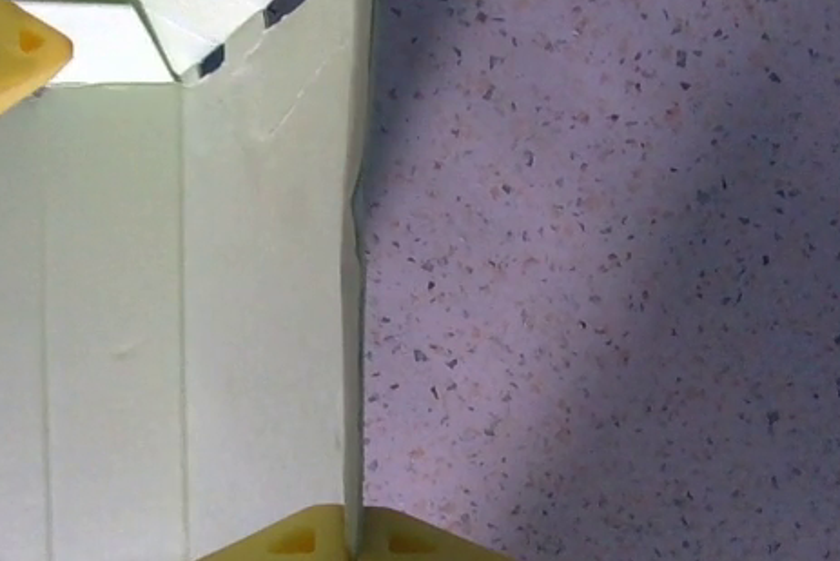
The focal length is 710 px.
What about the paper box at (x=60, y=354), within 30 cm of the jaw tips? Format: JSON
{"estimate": true}
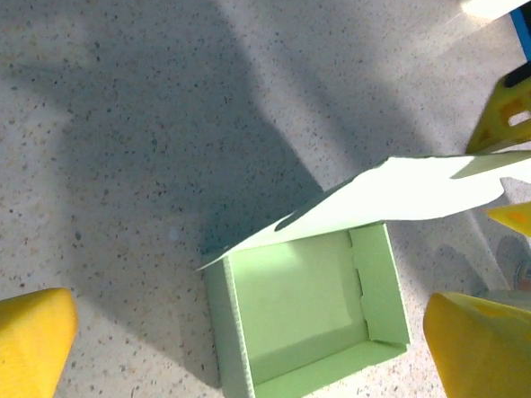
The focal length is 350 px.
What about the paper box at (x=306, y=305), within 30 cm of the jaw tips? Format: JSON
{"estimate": true}
